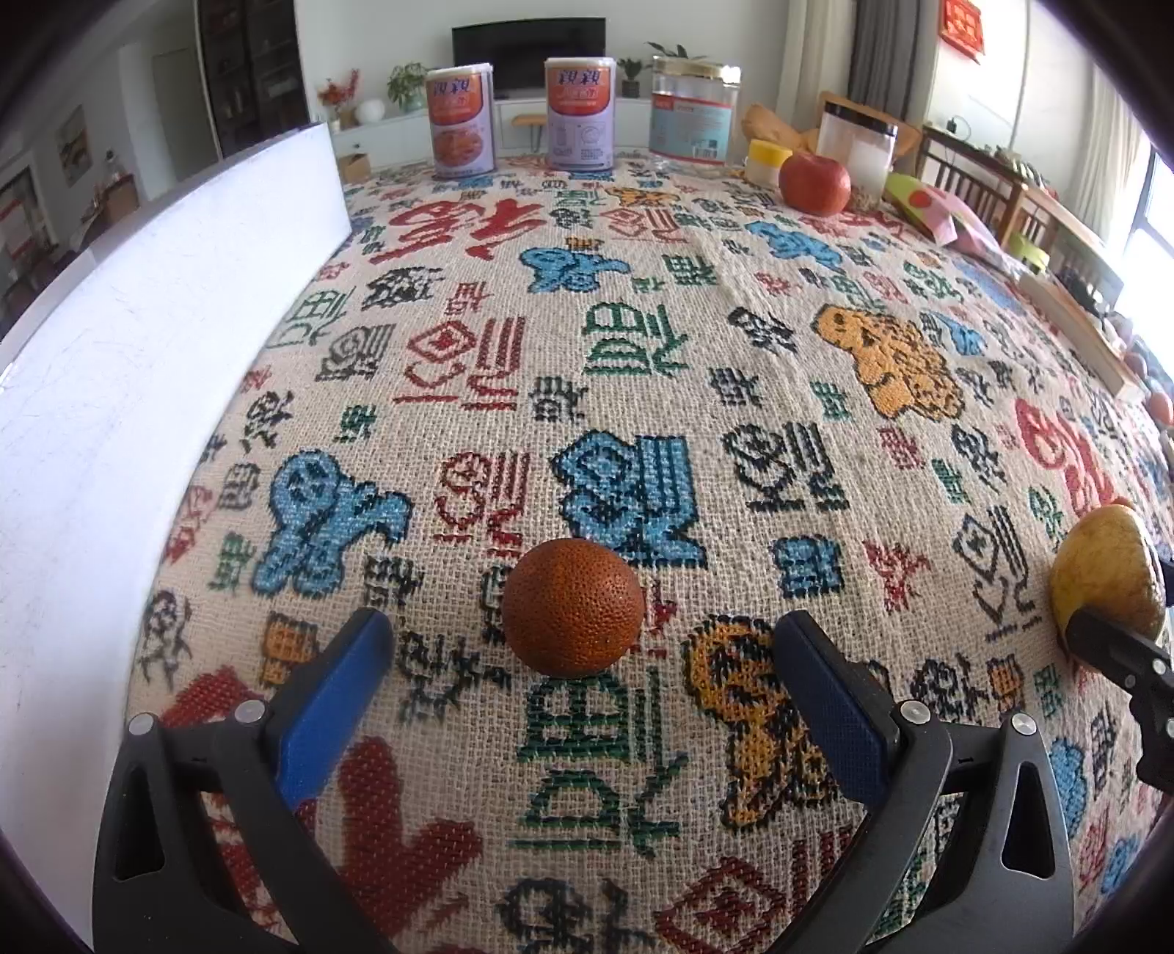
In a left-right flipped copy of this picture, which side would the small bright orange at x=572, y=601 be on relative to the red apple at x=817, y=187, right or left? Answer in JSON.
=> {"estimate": "right"}
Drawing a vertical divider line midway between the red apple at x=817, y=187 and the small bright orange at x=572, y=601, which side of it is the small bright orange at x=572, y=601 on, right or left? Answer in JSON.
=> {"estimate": "left"}
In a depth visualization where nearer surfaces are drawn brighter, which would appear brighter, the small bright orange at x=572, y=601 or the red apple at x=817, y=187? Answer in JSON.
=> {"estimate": "the small bright orange"}
